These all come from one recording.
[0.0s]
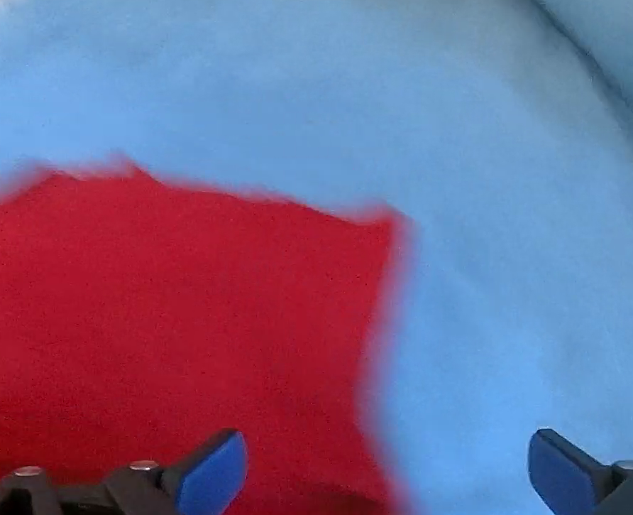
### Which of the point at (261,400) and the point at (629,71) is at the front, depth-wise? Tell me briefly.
I'd say the point at (261,400).

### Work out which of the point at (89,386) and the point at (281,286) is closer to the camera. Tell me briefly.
The point at (89,386) is nearer.

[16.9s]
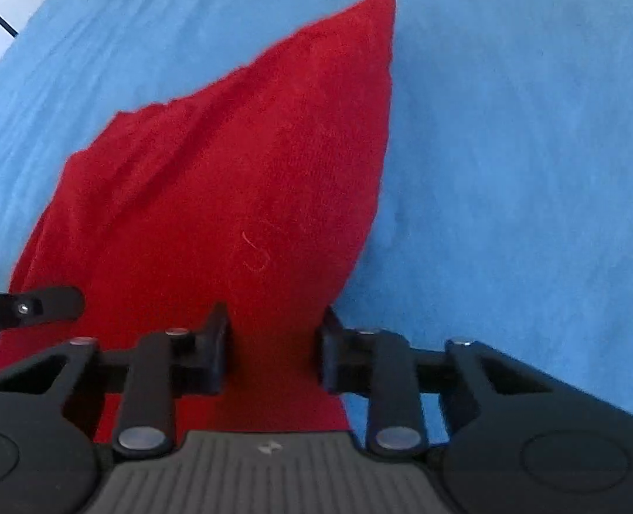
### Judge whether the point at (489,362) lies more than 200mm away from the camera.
No

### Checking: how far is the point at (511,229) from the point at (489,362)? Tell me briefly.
~91mm

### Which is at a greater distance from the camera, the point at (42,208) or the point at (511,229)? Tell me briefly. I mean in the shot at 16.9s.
The point at (42,208) lies farther out.

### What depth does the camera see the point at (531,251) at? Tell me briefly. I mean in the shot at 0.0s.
The camera is 296mm from the point at (531,251).

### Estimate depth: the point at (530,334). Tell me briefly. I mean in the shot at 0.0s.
Roughly 244mm from the viewpoint.

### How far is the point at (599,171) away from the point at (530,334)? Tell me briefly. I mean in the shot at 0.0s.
About 193mm apart.

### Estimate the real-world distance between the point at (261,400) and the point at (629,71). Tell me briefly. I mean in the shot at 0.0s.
Around 399mm.

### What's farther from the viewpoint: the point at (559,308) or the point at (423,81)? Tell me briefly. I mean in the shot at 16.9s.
Farther: the point at (423,81)

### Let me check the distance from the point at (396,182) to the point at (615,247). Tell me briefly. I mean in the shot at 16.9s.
Looks like 100mm.

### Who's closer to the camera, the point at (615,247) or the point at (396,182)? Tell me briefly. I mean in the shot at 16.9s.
The point at (615,247), by the look of it.

